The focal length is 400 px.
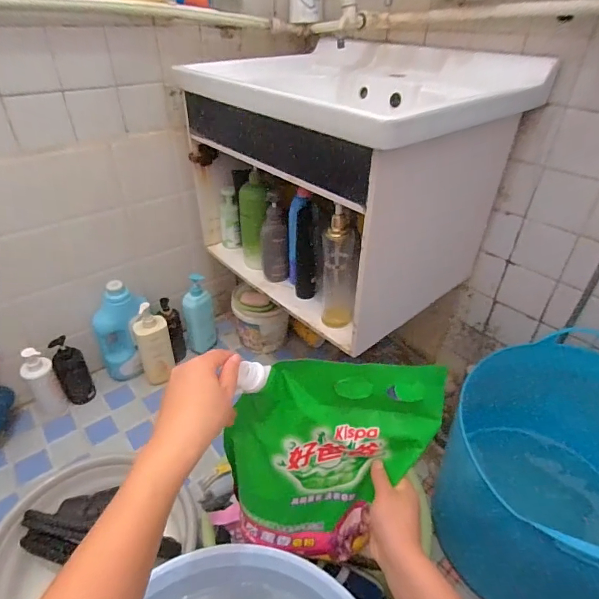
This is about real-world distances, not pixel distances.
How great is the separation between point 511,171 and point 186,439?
868 millimetres

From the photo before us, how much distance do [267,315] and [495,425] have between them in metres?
0.67

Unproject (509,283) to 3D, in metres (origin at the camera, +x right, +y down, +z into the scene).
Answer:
(0.510, -0.039, 0.962)

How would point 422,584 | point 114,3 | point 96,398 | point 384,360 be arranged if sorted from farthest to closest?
1. point 384,360
2. point 96,398
3. point 114,3
4. point 422,584

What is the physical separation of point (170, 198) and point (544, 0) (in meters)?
0.92

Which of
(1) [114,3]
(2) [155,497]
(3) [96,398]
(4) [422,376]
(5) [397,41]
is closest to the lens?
(2) [155,497]

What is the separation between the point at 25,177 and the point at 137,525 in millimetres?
881

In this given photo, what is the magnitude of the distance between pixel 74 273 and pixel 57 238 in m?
0.10

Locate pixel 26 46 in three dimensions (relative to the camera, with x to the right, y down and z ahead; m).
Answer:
(-0.527, -0.488, 0.768)

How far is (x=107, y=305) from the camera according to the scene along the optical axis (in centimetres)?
100.9

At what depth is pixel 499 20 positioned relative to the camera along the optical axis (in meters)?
0.77

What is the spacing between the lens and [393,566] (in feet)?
1.31

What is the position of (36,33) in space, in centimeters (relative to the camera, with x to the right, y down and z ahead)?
(-50.9, -51.4, 76.8)

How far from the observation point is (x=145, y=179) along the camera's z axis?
40.63 inches

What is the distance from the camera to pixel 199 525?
730 mm

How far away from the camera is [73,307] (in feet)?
3.47

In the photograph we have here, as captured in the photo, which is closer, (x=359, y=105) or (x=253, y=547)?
(x=253, y=547)

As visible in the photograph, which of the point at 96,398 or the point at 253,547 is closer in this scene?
the point at 253,547

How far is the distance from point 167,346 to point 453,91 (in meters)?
0.91

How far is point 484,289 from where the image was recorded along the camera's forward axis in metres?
1.02

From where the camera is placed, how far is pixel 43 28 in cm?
77.2

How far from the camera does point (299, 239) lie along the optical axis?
2.910 ft

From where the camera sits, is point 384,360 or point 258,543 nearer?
point 258,543
